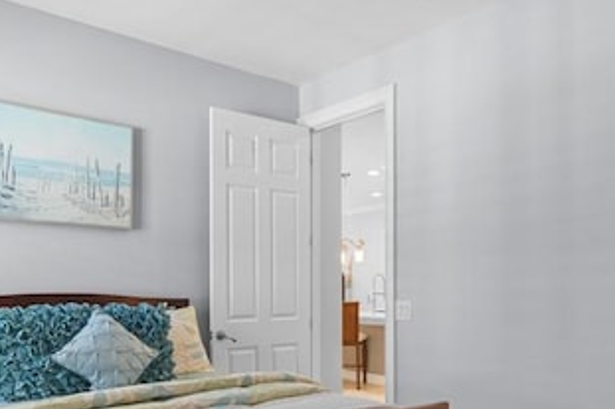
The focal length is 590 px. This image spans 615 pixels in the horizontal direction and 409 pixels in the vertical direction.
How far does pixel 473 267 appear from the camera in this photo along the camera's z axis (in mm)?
3132

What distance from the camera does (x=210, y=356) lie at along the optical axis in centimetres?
361

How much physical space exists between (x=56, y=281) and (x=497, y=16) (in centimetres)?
276

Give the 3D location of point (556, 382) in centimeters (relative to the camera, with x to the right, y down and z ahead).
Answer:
(121, 86, 269)

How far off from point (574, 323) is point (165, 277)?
7.77ft

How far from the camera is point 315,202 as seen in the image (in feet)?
14.2

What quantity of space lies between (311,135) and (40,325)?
234 cm

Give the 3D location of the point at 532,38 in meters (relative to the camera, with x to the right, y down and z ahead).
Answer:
(1.13, -0.81, 3.03)

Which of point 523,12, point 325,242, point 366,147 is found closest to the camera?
point 523,12

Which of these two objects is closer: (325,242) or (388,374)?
(388,374)

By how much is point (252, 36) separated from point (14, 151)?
1.47 m

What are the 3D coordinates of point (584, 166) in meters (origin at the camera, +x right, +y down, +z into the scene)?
(1.29, -0.17, 2.73)

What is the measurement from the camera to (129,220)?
3554mm

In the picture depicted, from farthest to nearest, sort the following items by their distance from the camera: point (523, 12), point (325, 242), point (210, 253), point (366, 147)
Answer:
point (366, 147), point (325, 242), point (210, 253), point (523, 12)

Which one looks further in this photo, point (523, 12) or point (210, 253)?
point (210, 253)

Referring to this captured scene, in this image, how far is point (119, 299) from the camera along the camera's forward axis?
3.42 m

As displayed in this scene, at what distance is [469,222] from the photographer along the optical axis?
3188 mm

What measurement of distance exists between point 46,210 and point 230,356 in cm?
136

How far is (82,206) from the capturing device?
3.39m

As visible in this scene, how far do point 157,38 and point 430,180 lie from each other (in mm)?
1836

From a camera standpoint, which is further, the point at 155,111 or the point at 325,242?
the point at 325,242

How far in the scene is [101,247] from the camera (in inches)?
136

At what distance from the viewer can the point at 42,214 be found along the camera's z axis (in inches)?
128
